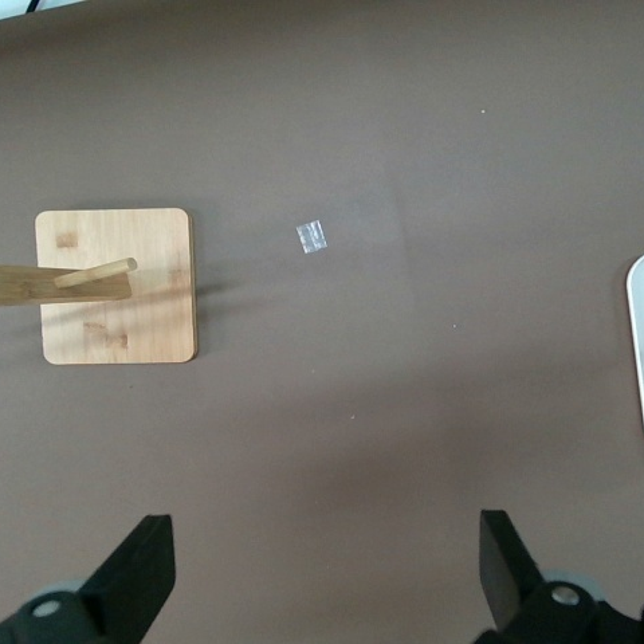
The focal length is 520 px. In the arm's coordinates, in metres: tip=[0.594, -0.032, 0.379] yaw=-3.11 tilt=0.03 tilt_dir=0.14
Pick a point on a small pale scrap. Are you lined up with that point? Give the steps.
Small pale scrap: pixel (313, 235)
Spot straight below the gripper: (363, 354)
Error right in the picture: about -0.049 m
Error up in the picture: about 0.124 m
Picture right, in the arm's axes = (cos(yaw), sin(yaw)) = (cos(-3.11), sin(-3.11)) = (-1.000, -0.032)
Picture up, in the arm's axes = (-sin(yaw), cos(yaw)) = (0.032, -1.000)
Move = error right * picture right + error up * picture up = -0.049 * (-1.000, -0.032) + 0.124 * (0.032, -1.000) = (0.053, -0.122) m
Target = tip + move = (0.594, -0.032) + (0.053, -0.122) = (0.647, -0.154) m
Distance to move = sqrt(0.053^2 + (-0.122)^2) = 0.133 m
Lined up (within 0.02 m)? 0.133 >= 0.02, so no
